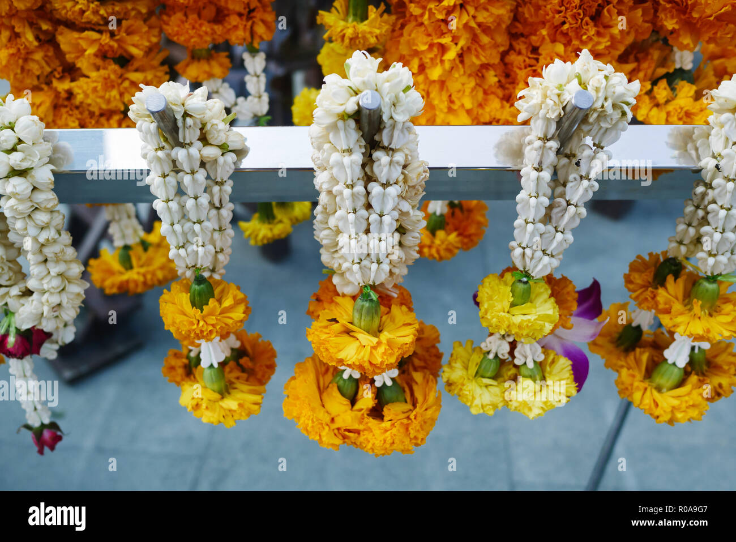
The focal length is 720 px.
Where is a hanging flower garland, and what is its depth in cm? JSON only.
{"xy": [366, 274], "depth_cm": 37.4}
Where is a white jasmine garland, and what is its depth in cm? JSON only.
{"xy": [368, 176], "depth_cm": 36.0}
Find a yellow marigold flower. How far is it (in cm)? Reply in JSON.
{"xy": [360, 341], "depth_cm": 37.4}
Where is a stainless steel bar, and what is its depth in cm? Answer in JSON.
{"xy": [293, 165], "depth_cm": 38.1}
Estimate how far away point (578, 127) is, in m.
0.364
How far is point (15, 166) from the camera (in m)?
0.362
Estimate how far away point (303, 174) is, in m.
0.384
